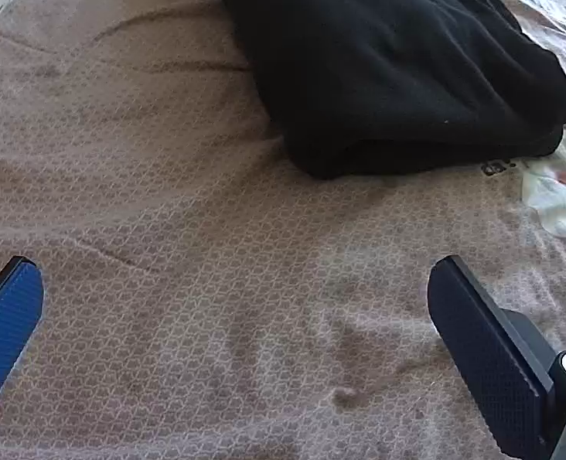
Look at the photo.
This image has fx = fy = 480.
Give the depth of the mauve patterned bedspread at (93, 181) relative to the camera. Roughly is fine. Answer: 8 inches.
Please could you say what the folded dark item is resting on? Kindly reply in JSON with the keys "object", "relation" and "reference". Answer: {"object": "folded black cloth item", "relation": "on", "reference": "patterned fabric"}
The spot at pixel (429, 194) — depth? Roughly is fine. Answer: 9 inches.
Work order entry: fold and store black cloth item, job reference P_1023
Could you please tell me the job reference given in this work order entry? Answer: The job reference is P_1023.
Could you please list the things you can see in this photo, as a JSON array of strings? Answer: ["folded black cloth item", "brownish patterned fabric", "two gripper fingers"]
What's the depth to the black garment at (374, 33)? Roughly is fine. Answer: 8 inches.
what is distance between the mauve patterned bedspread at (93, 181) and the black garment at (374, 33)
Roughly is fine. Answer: 6 inches.
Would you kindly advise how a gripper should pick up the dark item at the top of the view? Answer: Pinch a folded edge and lift gently.
